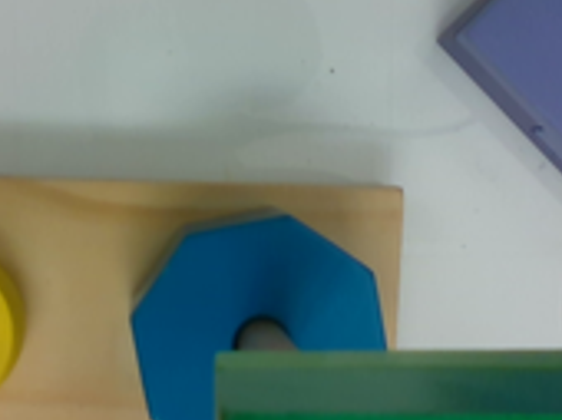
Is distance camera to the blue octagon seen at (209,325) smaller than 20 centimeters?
no

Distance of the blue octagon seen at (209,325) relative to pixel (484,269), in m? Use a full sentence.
The actual distance between pixel (484,269) and the blue octagon seen at (209,325) is close to 0.106 meters.

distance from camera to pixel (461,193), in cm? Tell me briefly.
In camera coordinates, pixel (461,193) has a depth of 33.8 centimeters.

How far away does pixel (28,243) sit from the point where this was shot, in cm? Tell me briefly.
The camera sees pixel (28,243) at a depth of 30.0 centimeters.

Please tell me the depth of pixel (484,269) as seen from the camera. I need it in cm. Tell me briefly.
Pixel (484,269) appears at a camera distance of 34.2 centimeters.

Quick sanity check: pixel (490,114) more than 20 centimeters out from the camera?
yes

